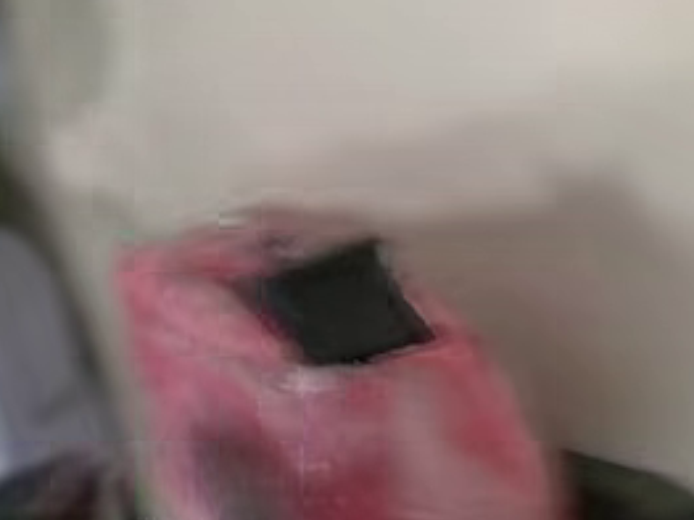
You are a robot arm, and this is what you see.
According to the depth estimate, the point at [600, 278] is 8.6cm from the camera.
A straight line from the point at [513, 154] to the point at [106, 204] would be 5.8cm long.
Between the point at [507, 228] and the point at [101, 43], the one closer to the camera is the point at [507, 228].
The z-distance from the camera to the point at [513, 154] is 8.9cm.
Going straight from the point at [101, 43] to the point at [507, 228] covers 5.4cm.
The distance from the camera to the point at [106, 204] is 12.8cm.
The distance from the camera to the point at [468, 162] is 9.2cm.
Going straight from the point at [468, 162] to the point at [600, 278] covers 1.5cm.
